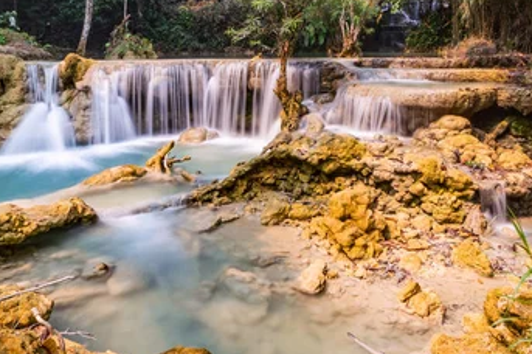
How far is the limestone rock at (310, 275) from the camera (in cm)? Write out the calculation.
Edges: (313, 261), (313, 295)
Actual size ≈ 31.1 cm
Size in pixels = 295 - 261 = 34 px
Focal length ≈ 410 px
Distance = focal length × actual size / size in pixels = 410 × 31.1 / 34 = 375.0 cm
